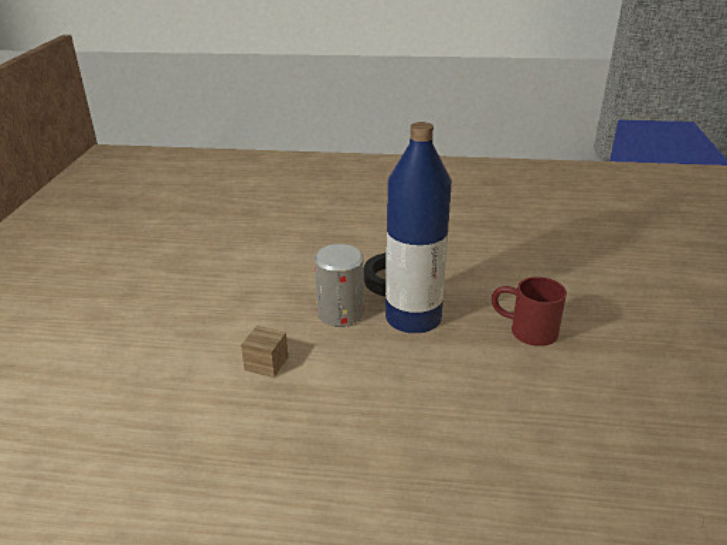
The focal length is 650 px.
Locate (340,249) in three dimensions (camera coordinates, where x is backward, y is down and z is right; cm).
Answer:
(-98.5, -3.4, -3.4)

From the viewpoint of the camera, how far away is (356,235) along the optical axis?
1.243 m

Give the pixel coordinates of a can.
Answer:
(339, 285)

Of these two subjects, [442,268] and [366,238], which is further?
[366,238]

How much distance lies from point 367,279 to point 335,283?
0.136 m

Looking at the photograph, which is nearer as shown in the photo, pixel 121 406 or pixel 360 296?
pixel 121 406

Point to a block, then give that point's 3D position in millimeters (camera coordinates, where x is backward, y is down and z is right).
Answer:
(265, 351), at (-885, 108, -133)

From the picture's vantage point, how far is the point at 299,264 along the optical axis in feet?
3.801

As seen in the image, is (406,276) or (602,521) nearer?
(602,521)

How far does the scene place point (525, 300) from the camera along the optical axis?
36.87 inches

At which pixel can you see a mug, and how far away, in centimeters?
(533, 314), 93.7 centimeters

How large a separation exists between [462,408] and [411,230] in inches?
9.74

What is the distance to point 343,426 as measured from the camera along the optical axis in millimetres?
830

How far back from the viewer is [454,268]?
1143mm

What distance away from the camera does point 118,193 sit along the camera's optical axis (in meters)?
1.408

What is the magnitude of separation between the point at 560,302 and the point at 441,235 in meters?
0.194

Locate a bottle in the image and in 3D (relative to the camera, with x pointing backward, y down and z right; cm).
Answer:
(417, 235), at (-89.7, -5.1, 7.4)

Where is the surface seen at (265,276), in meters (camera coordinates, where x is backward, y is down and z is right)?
(-1.124, 0.007, -0.169)

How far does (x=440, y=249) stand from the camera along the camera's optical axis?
0.923 meters

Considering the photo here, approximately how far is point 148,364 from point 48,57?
88.1 cm

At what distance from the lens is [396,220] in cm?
90.1
